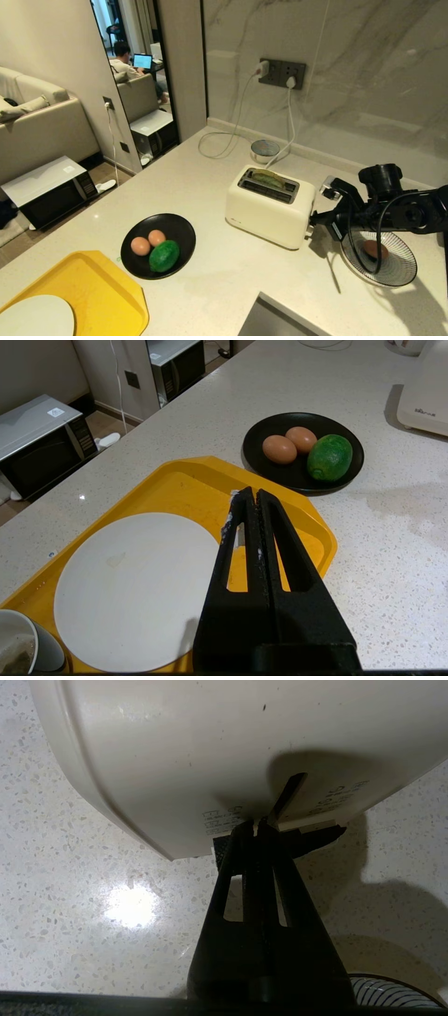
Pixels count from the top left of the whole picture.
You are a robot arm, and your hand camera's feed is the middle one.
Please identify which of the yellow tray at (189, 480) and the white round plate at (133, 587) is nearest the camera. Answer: white round plate
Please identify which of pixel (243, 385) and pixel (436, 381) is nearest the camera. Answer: pixel (436, 381)
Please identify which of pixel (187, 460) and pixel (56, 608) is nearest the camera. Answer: pixel (56, 608)
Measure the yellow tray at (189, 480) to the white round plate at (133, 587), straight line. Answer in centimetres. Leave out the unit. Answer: 19.5
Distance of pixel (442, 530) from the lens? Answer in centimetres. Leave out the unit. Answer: 42.3
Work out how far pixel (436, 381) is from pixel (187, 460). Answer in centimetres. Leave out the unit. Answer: 42.6
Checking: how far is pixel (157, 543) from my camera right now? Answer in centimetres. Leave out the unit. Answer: 40.9
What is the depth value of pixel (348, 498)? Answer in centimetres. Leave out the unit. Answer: 46.6
